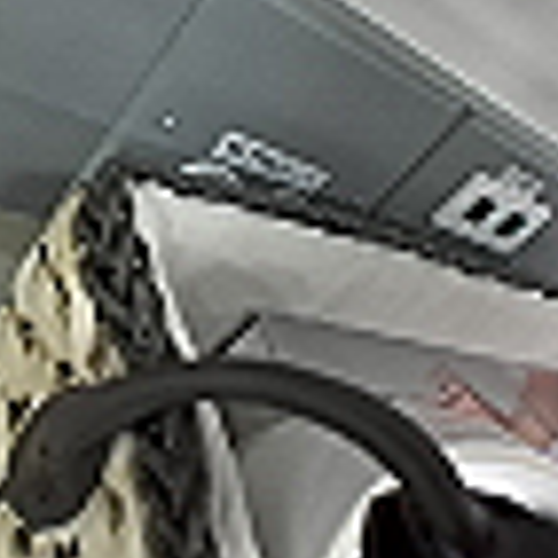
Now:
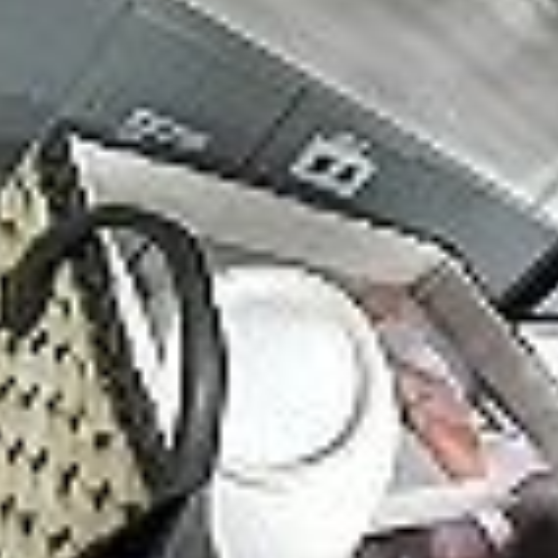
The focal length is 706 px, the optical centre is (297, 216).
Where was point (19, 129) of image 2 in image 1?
[57, 159]
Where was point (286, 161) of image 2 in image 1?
[431, 207]
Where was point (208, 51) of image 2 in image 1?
[331, 41]
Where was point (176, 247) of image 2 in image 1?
moved
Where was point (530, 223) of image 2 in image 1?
out of view
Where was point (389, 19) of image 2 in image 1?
out of view
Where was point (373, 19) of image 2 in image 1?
out of view
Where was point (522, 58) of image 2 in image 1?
out of view
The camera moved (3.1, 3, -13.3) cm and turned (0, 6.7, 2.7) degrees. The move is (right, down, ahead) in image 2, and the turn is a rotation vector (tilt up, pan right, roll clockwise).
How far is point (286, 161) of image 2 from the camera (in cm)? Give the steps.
In image 1: (431, 207)
Lens distortion: small
Corrected for the turn = (431, 207) rotated by (0, -6.7, -2.7) degrees = (346, 203)
Shift in x = 346 - 286 = 60 px
Pixels from centre = 346 - 297 = 49 px
Depth = (focal length * move right - pixels from centre * move ahead) / shift = (706 * 3.1 - 49 * (-13.3)) / 60 = (2188.6 - (-651.7)) / 60 = 2840.3 / 60 = 47.3 cm
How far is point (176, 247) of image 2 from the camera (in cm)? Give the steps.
In image 1: it moved, so can't triangulate
Depth: about 22.4 cm
